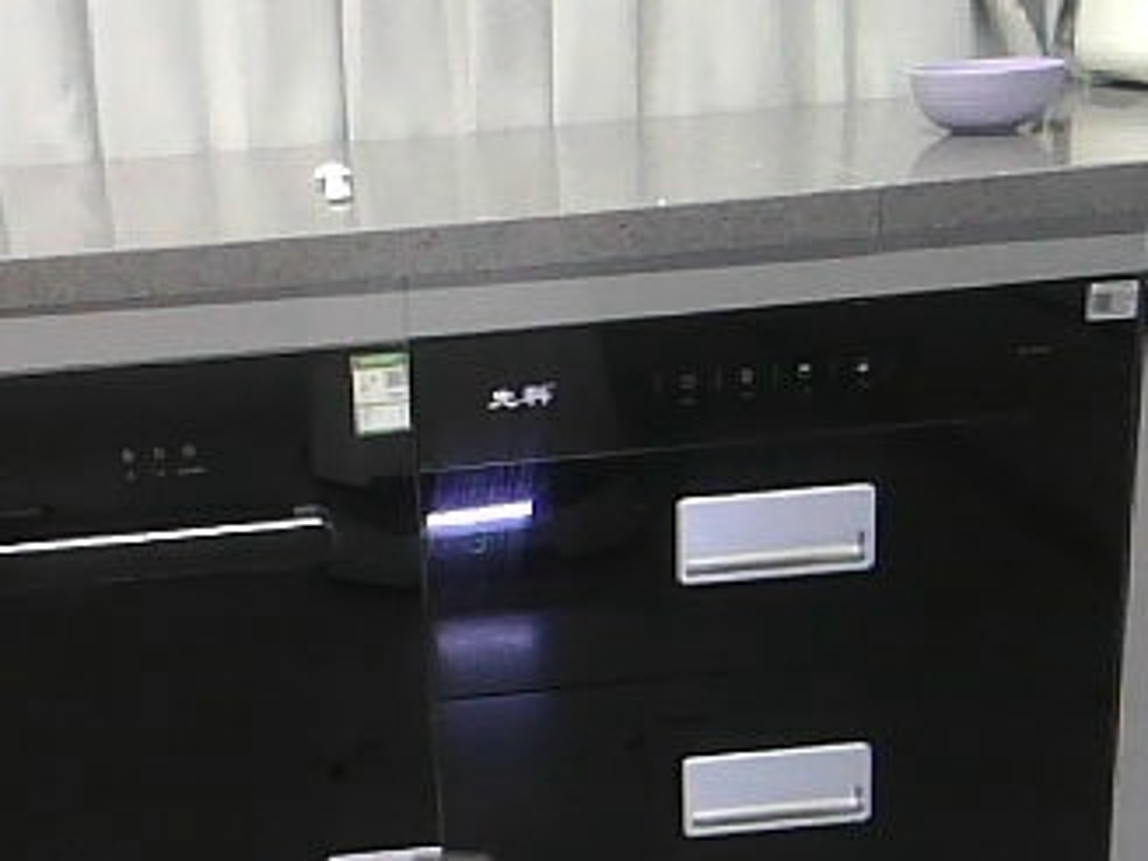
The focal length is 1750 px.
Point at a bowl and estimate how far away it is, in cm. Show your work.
Location: (992, 92)
Edges: (915, 94), (1058, 94)
Size in the image = 1058 - 915 = 143 px
True size: about 12.5 cm
Depth = focal length * true size / size in the image = 1750 * 12.5 / 143 = 153.0 cm
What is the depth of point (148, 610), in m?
1.42
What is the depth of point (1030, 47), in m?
1.77
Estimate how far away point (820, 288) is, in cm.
135.9
